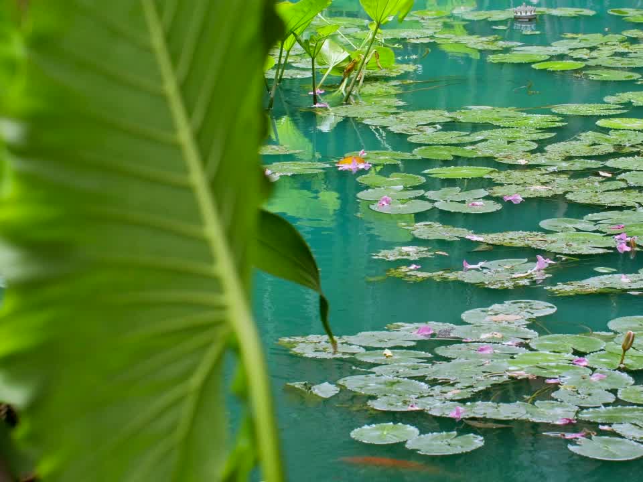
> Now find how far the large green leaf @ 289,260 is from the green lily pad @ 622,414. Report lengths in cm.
174.7
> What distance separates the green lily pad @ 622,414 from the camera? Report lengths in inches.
143.3
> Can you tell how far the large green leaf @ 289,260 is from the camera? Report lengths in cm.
211.1
